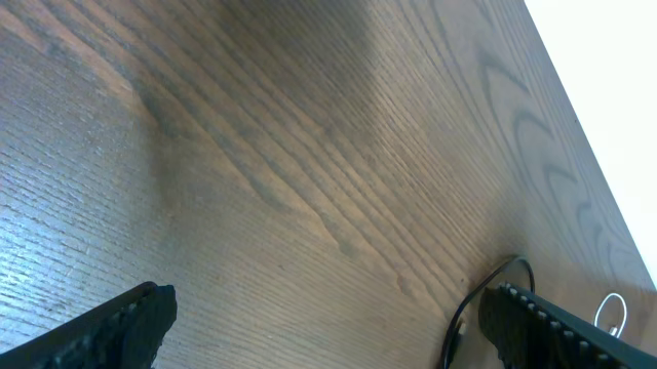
(1) Give the depth of the point at <440, 331> relative to the camera. Roughly is fine. Tell me briefly.
Solution: Somewhere near 37 cm.
(2) From this vantage point, how far off is the point at <102, 199>? Roughly is fine. Tell me briefly.
Solution: The point at <102, 199> sits about 18 cm away.
(3) Which sits closer to the camera, the point at <186, 75> or the point at <450, 182>, in this frame? Tell me briefly.
Solution: Pretty sure it's the point at <186, 75>.
